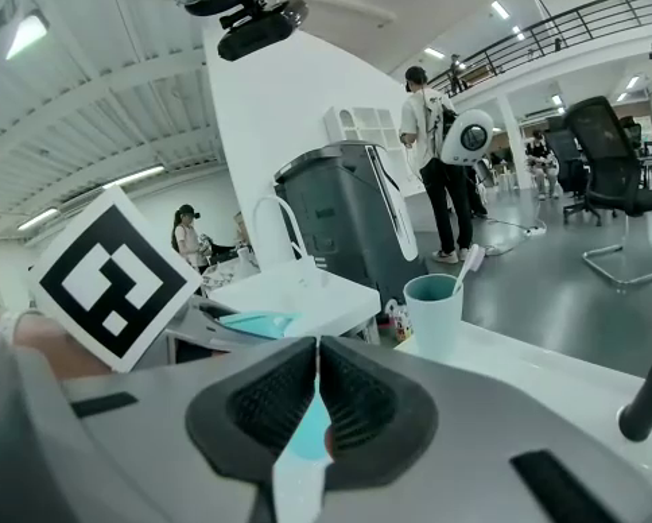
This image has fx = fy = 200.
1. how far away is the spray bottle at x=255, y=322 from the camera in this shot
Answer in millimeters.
~175 mm
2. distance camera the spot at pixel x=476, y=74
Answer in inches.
~125.1 in
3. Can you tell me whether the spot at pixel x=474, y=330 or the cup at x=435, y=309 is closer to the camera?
the cup at x=435, y=309
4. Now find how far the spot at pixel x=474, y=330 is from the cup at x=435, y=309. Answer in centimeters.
~12.7 cm
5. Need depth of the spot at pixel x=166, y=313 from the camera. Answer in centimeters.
~8.2 cm
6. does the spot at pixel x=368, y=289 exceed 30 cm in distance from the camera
yes
